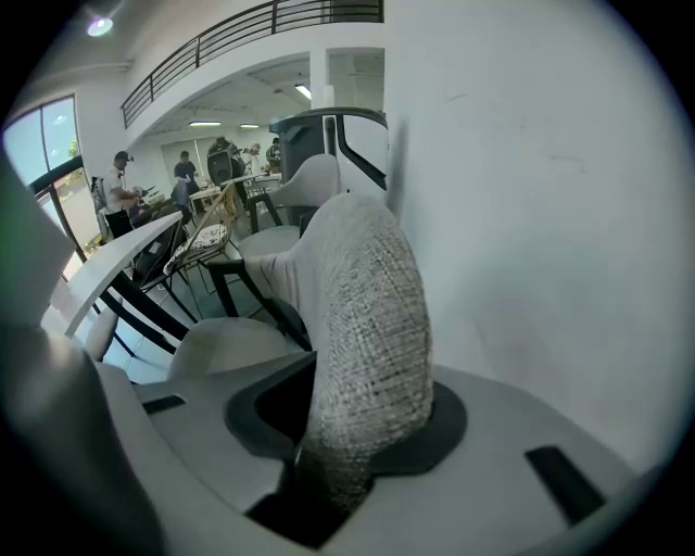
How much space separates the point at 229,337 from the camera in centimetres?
39.3

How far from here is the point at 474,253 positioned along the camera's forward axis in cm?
32.8

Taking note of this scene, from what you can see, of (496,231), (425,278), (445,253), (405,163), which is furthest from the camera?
(405,163)

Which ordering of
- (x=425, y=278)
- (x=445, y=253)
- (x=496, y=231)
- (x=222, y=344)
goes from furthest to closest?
(x=425, y=278), (x=445, y=253), (x=222, y=344), (x=496, y=231)

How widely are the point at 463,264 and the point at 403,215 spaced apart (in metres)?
0.624

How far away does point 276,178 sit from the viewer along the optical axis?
2310mm

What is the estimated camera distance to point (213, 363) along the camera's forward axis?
33.0cm

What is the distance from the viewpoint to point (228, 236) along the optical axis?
734 millimetres

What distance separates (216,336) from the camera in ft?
1.273

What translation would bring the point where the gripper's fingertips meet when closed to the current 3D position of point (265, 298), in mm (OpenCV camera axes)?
(-187, 1, 253)

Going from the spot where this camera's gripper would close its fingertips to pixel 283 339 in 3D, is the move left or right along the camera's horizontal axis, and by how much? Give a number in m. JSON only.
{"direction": "left", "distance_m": 0.173}

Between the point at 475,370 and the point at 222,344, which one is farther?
the point at 222,344

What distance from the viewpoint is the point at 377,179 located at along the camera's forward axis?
2.842 feet

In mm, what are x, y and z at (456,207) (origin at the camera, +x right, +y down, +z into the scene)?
(303, -187, 391)

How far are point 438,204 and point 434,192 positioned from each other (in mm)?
59

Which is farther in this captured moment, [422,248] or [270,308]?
[422,248]

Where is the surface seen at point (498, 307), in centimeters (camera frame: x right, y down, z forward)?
(28.8, 6.3, 24.5)

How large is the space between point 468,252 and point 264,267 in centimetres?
47.1

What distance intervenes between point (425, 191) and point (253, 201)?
0.825 meters

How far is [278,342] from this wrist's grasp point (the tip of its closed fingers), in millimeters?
378

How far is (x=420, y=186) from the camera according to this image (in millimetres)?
635

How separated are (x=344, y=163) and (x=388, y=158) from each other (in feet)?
0.876

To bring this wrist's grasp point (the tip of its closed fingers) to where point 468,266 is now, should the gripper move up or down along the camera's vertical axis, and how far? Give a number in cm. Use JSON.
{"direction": "up", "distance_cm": 7.3}

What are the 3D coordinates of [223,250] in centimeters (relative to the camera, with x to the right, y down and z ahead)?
(-62.7, -12.4, 70.4)

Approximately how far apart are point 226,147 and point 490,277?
2603 millimetres

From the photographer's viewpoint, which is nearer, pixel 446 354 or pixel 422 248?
pixel 446 354

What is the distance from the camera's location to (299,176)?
0.752 metres
